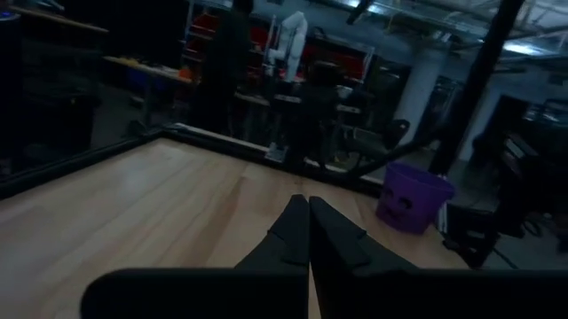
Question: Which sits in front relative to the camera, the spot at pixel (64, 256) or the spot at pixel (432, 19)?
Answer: The spot at pixel (64, 256)

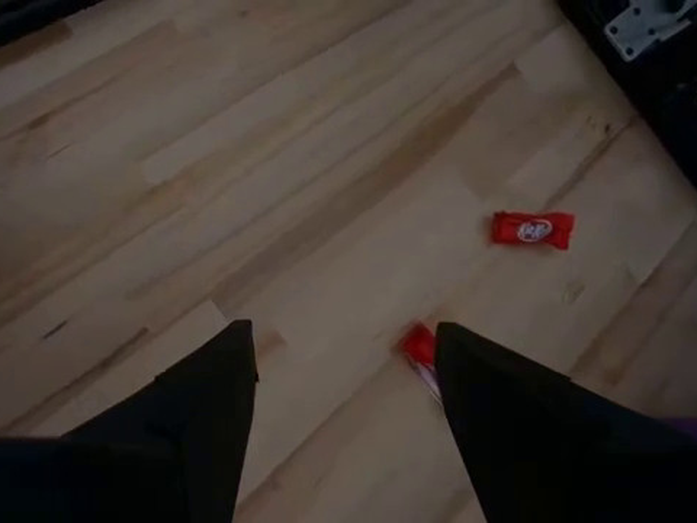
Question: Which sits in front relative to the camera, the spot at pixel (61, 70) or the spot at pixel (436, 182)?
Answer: The spot at pixel (61, 70)

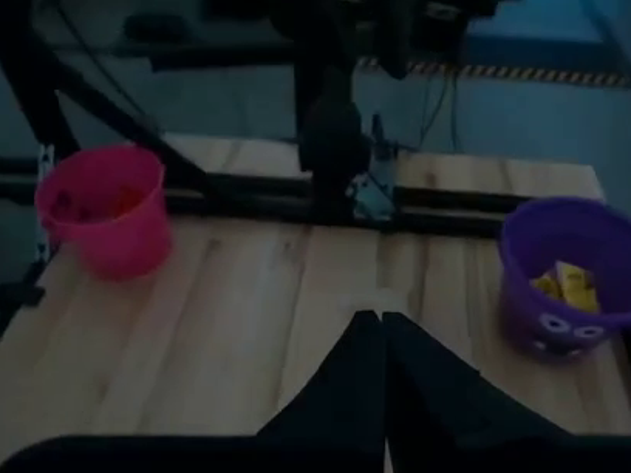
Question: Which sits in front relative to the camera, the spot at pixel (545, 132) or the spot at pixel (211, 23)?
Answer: The spot at pixel (211, 23)

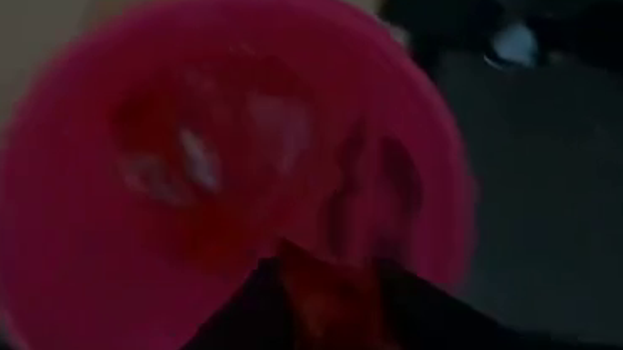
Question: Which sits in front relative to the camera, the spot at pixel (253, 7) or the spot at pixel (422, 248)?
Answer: The spot at pixel (253, 7)

